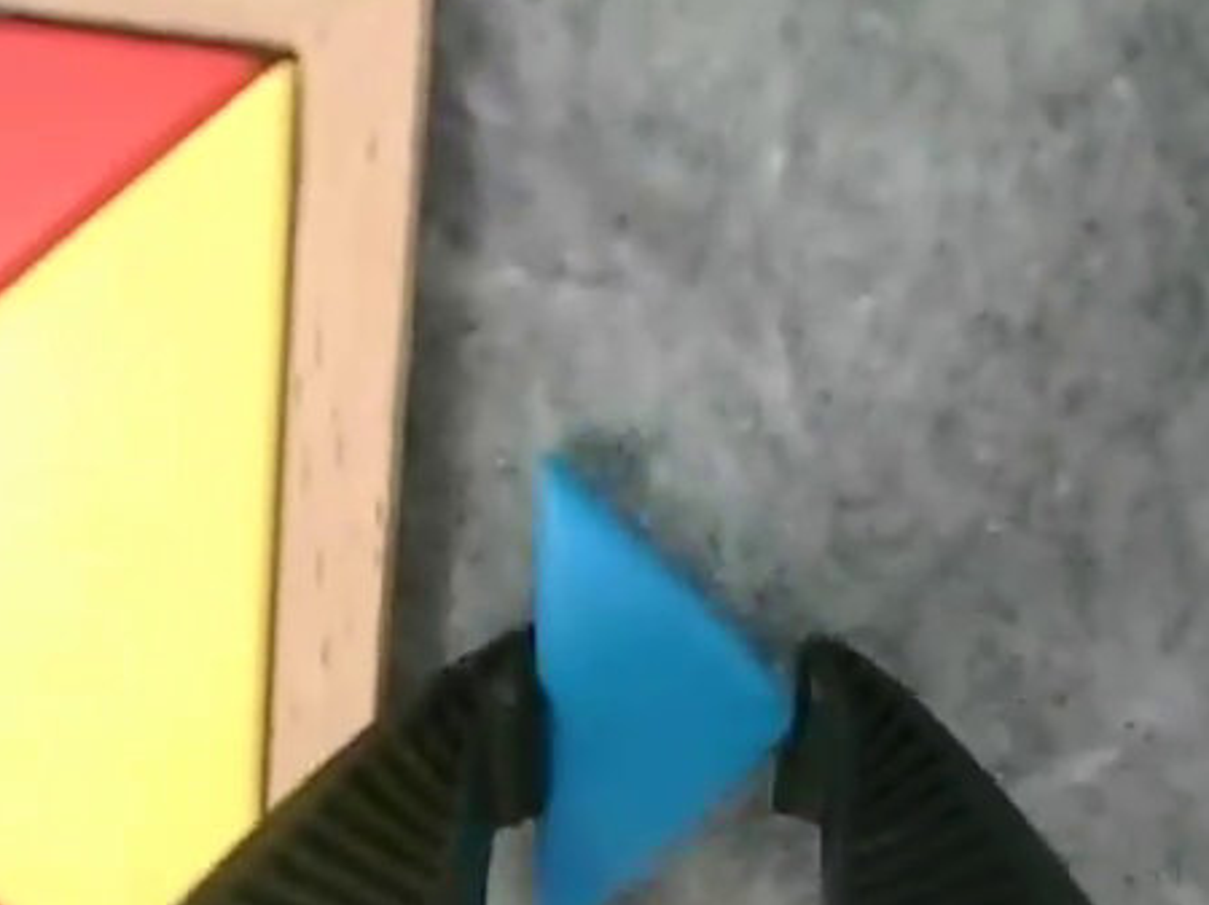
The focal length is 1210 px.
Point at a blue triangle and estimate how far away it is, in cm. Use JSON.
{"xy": [667, 707], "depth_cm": 11.0}
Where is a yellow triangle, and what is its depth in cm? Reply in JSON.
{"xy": [52, 506], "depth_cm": 10.2}
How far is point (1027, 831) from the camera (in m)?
0.10
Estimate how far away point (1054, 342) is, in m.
0.12
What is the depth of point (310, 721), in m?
0.11
